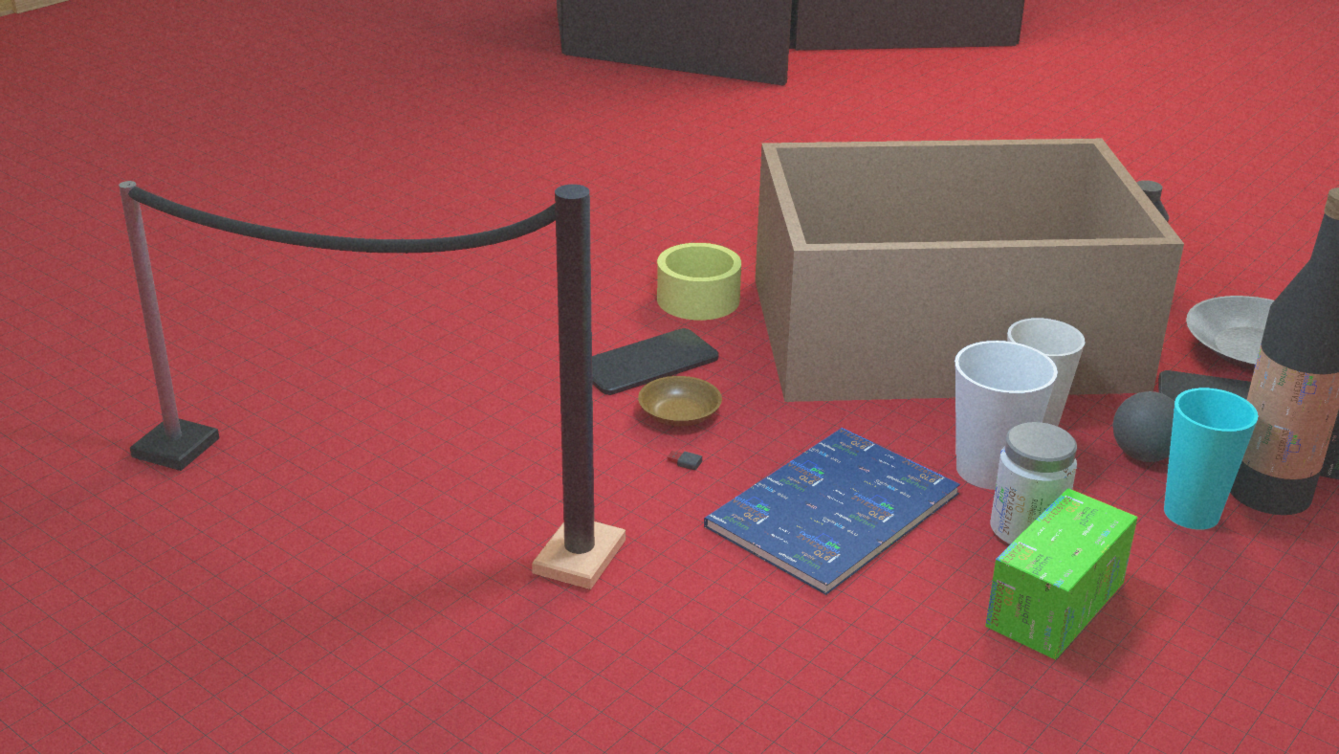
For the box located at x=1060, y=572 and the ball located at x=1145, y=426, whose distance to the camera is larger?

ball

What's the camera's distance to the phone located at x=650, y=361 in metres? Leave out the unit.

1.61

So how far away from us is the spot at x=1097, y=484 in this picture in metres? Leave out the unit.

1.44

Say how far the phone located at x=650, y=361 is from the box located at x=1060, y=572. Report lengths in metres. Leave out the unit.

0.54

